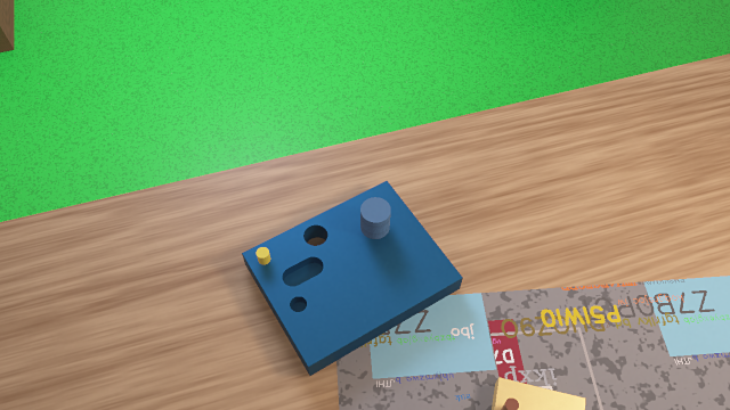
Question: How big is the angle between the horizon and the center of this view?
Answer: Approx. 56°

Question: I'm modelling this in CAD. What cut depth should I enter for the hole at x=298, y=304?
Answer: Approx. 1.4cm

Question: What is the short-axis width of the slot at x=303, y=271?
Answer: Approx. 2.4cm

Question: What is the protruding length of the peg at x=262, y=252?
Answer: Approx. 1.5cm

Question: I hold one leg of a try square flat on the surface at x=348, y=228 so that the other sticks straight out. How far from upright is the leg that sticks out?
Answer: Approx. 0°

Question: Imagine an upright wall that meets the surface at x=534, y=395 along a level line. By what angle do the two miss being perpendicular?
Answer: Approx. 0°

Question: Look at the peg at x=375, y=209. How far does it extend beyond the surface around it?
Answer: Approx. 3.6cm

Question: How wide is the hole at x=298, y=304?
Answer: Approx. 1.8cm

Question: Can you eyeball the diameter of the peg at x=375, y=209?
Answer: Approx. 3.3cm

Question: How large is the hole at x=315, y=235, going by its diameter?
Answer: Approx. 2.8cm

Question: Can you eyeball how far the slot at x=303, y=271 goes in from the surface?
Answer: Approx. 1.4cm

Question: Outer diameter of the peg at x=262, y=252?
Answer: Approx. 1.4cm

